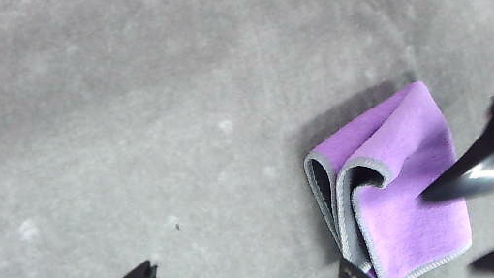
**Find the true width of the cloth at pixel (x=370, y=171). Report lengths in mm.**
My estimate is 108 millimetres.

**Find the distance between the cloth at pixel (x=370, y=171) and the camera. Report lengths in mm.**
Roughly 297 millimetres from the viewpoint.

